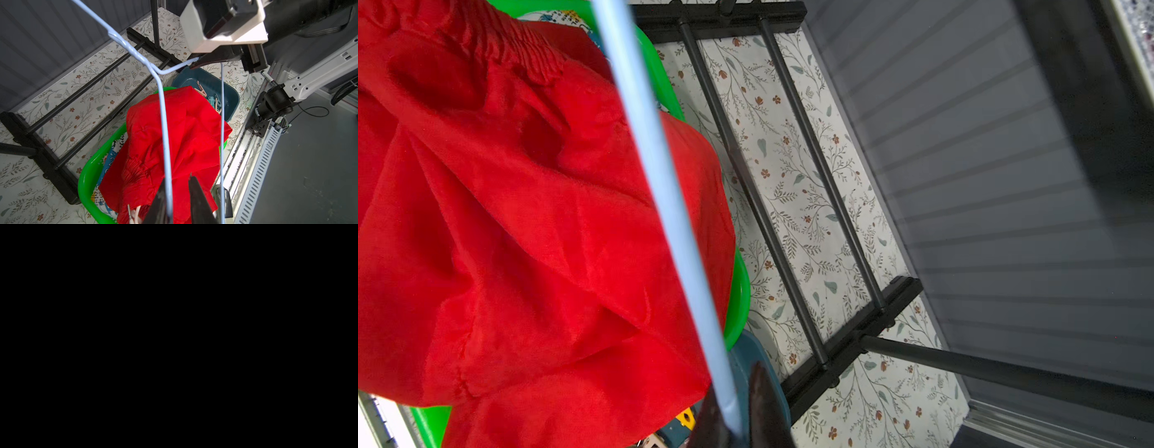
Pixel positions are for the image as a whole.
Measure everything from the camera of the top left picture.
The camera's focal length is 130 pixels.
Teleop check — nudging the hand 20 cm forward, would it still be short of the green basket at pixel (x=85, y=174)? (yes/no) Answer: no
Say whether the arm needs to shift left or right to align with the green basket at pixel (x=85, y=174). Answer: left
